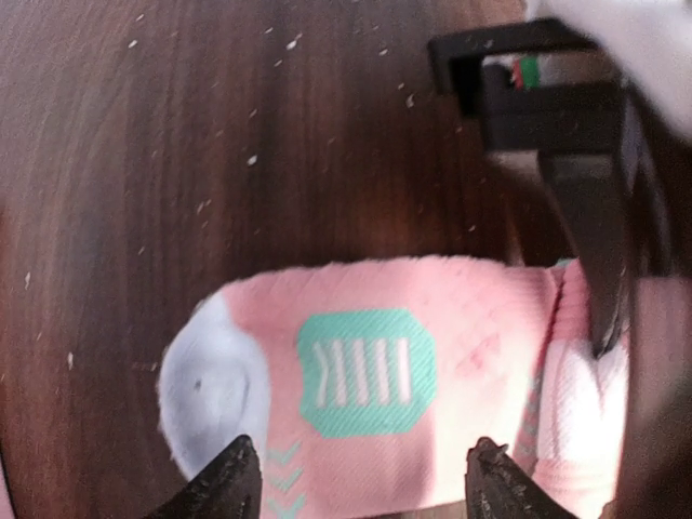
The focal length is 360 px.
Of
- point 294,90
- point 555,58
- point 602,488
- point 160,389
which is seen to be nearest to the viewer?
point 555,58

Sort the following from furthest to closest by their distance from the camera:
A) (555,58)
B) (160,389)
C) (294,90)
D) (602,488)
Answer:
(294,90), (160,389), (602,488), (555,58)

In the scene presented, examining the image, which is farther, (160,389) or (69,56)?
(69,56)

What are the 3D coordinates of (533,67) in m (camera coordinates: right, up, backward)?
(0.035, 0.040, -0.059)

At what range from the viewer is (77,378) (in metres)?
0.120

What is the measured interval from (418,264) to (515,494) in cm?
7.8

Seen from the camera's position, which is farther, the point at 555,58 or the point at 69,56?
the point at 69,56

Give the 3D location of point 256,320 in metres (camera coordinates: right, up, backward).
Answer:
(-0.033, -0.017, -0.119)

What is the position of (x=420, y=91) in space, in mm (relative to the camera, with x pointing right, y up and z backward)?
(28, 77, -142)

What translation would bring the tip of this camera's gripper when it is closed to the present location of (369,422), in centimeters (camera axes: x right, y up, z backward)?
(0.3, 0.3, -2.0)

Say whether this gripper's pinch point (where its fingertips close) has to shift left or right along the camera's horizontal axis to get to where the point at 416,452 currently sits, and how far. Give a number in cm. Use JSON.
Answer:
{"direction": "right", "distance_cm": 2.0}

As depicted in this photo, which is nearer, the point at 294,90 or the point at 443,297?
the point at 443,297

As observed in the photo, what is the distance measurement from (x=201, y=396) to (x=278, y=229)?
0.067 metres

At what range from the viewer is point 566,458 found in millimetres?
94

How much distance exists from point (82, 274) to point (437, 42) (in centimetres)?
15.5

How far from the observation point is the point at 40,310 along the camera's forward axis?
0.403 ft

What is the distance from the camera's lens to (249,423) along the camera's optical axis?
0.373 feet

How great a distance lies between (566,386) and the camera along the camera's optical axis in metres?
0.101

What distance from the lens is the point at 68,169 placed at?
132 mm

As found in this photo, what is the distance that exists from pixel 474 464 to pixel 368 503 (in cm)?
4.9

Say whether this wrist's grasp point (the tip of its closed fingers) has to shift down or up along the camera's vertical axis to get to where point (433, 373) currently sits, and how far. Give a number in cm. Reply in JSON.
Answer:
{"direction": "up", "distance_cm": 1.9}

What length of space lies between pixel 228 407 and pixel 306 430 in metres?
0.028

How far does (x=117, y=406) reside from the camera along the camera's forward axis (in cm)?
12.0

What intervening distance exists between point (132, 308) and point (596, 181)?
15.5cm

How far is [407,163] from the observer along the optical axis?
0.137 meters

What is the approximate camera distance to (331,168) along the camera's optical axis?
13.6 cm

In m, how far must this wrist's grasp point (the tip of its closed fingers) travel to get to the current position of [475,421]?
0.046
